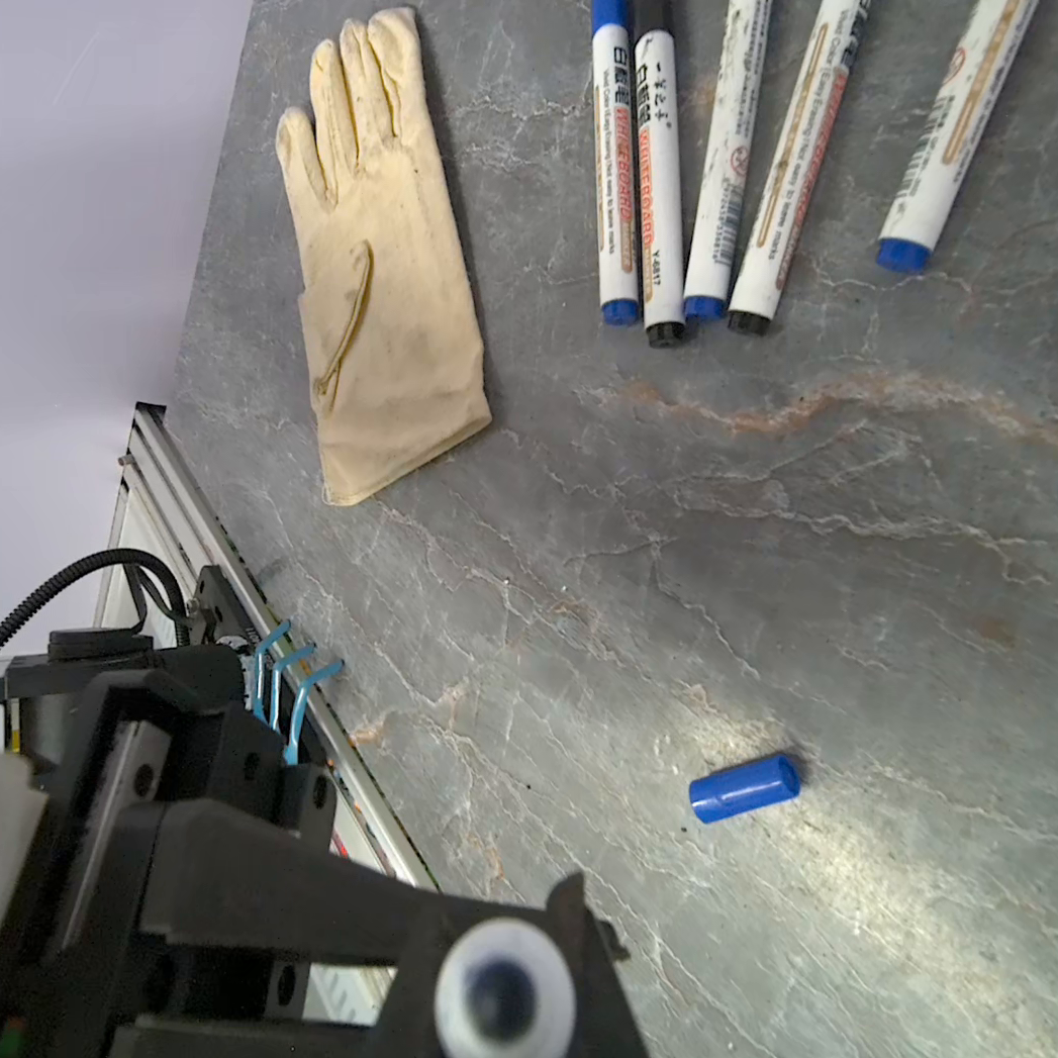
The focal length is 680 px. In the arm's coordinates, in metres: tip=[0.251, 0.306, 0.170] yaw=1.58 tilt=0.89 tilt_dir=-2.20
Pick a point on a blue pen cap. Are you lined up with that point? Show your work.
Blue pen cap: pixel (753, 786)
Where the gripper would land if it went straight down: (855, 741)
Error right in the image ≈ -0.026 m
Error up in the image ≈ -0.016 m
Image right, in the arm's axes = (cos(yaw), sin(yaw)) = (cos(1.58), sin(1.58)) = (-0.009, 1.000)
Image up, in the arm's axes = (-sin(yaw), cos(yaw)) = (-1.000, -0.009)
Move = error right × image right + error up × image up = -0.026 × (-0.009, 1.000) + (-0.016) × (-1.000, -0.009) = (0.016, -0.026) m
Goal = tip + move = (0.251, 0.306) + (0.016, -0.026) = (0.267, 0.280) m
Length of the move = √(0.016² + (-0.026)²) = 0.031 m
Lined up (within 0.02 m)? 0.031 ≥ 0.02, so no
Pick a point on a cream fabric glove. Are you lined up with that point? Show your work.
Cream fabric glove: pixel (389, 322)
Where the gripper would land if it went straight down: (855, 741)
Error right in the image ≈ -0.224 m
Error up in the image ≈ 0.173 m
Image right, in the arm's axes = (cos(yaw), sin(yaw)) = (cos(1.58), sin(1.58)) = (-0.009, 1.000)
Image up, in the arm's axes = (-sin(yaw), cos(yaw)) = (-1.000, -0.009)
Move = error right × image right + error up × image up = -0.224 × (-0.009, 1.000) + 0.173 × (-1.000, -0.009) = (-0.171, -0.226) m
Goal = tip + move = (0.251, 0.306) + (-0.171, -0.226) = (0.080, 0.080) m
Length of the move = √((-0.171)² + (-0.226)²) = 0.283 m
Lined up (within 0.02 m)? 0.283 ≥ 0.02, so no
